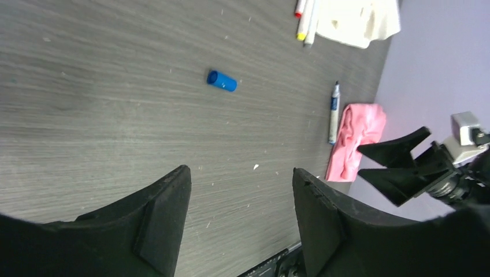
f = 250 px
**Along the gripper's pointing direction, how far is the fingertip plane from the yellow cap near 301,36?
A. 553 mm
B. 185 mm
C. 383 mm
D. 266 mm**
D.

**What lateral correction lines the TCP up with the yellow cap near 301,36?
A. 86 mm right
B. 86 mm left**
A.

